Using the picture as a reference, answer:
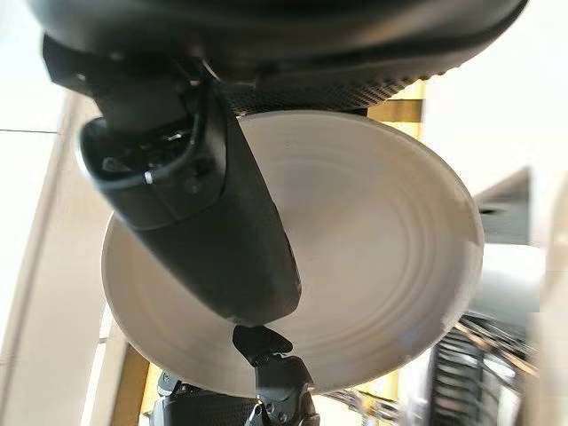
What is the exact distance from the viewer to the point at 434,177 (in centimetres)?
11.0

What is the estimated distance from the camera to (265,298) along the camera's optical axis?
8.8 centimetres

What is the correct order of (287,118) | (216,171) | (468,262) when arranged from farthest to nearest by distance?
(468,262), (287,118), (216,171)

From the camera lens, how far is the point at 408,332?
0.152 meters

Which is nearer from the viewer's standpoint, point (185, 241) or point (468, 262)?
point (185, 241)

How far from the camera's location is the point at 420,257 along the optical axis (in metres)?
0.145

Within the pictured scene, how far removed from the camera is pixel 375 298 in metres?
0.162

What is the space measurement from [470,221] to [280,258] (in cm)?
9.3

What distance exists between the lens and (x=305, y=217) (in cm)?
14.2

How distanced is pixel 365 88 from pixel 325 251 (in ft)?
0.344

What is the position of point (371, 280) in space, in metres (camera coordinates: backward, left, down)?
(-0.161, -0.053, 0.035)

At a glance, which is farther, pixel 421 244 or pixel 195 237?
pixel 421 244

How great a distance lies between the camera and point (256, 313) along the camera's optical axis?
0.092m

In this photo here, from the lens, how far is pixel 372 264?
0.516 ft

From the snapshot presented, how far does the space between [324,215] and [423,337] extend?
0.086 metres

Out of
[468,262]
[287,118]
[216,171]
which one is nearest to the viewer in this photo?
[216,171]

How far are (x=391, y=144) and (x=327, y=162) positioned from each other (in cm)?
2.8

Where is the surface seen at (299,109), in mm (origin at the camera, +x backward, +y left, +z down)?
(-84, -5, -35)

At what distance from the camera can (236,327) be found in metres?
0.148

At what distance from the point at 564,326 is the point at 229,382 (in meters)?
0.190

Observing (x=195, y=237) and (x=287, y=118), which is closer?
(x=195, y=237)

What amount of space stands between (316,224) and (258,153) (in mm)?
53

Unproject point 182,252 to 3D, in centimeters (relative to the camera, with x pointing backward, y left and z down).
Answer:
(-6.8, 2.6, 0.8)
